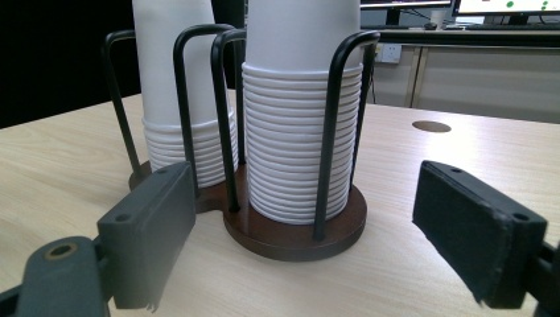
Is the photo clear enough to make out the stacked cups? Yes, the cups are clear enough to make out, though the image is a little grainy.
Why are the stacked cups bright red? They aren't red; the stacked cups are white.
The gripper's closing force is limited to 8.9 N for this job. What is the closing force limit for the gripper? 8.9 N
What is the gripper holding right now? Nothing, it's open.
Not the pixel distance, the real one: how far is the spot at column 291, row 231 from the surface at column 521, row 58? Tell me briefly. Around 161.7 centimeters.
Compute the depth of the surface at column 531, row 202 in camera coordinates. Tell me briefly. Close to 23.2 centimeters.
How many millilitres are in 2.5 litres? There are 2,500 millilitres in 2.5 litres.
